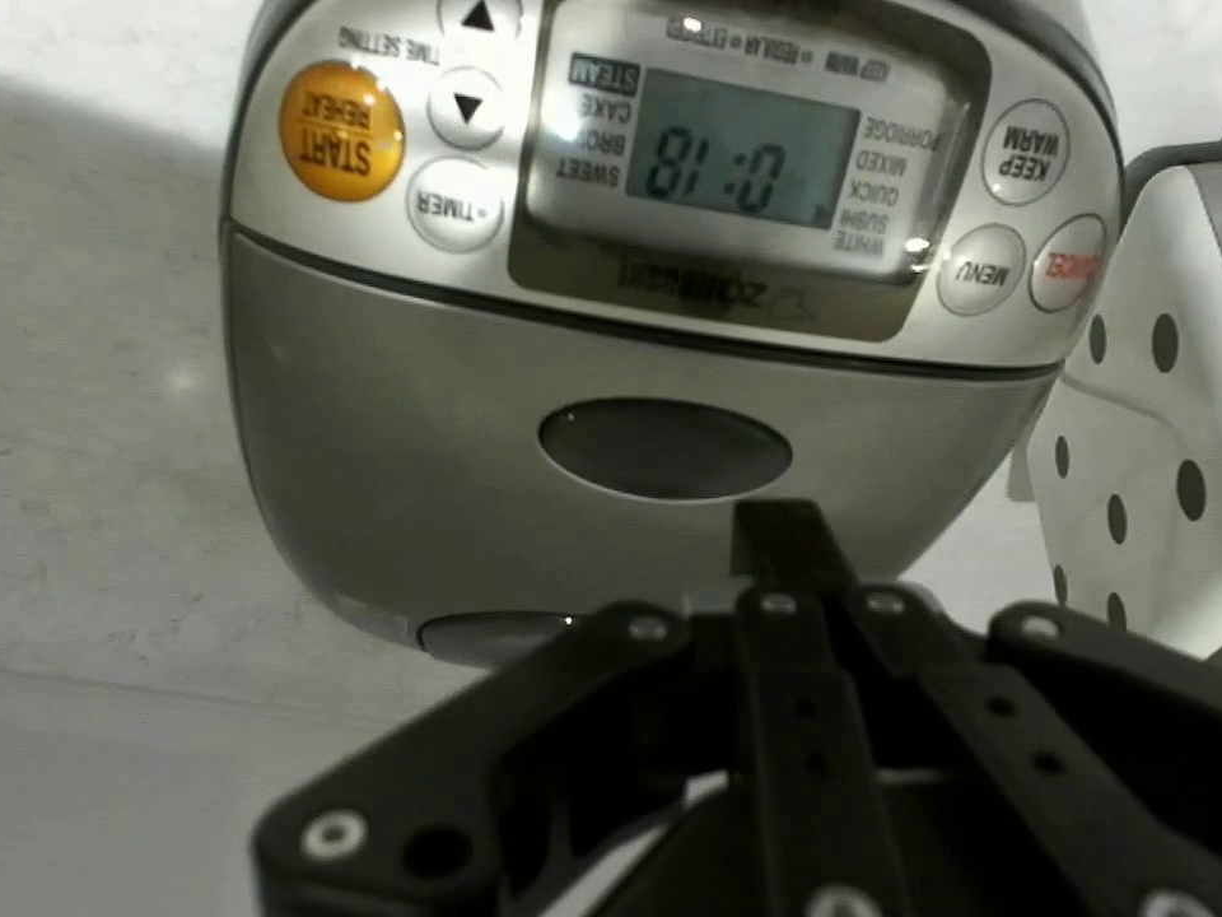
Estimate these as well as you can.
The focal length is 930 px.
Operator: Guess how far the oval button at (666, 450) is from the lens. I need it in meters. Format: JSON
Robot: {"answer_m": 0.222}
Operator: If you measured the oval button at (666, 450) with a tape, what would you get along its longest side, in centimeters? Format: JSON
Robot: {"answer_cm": 6.1}
